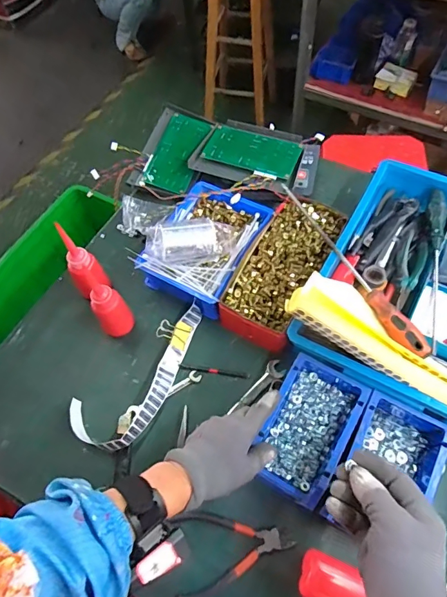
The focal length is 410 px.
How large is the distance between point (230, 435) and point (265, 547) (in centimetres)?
15.8

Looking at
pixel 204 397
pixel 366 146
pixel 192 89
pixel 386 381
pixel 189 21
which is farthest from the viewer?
pixel 192 89

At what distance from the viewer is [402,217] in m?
0.641

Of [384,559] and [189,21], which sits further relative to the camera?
[189,21]

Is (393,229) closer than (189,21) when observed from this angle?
Yes

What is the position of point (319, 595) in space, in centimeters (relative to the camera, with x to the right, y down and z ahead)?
(10.4, 32.0, 44.0)

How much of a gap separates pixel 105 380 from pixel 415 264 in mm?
510

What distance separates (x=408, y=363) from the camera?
1.619ft

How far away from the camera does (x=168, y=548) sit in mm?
393

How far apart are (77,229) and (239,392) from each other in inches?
37.84

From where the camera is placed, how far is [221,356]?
0.625 metres

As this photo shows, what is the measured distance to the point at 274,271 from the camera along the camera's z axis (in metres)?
0.649

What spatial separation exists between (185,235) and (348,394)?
31.8 centimetres

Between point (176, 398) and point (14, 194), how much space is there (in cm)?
163.6

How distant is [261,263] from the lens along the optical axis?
25.46 inches

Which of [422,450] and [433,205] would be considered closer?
[422,450]

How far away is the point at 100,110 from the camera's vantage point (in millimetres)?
2060

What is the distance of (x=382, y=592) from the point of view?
322 millimetres

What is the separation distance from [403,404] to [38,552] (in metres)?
0.421

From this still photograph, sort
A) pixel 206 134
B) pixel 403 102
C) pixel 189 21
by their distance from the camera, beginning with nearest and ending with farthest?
pixel 206 134 < pixel 403 102 < pixel 189 21

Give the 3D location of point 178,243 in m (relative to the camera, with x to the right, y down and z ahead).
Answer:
(-0.067, -0.082, 0.604)

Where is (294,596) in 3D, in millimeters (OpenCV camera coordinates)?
(82, 344, 471)

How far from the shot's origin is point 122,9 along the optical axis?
2102mm
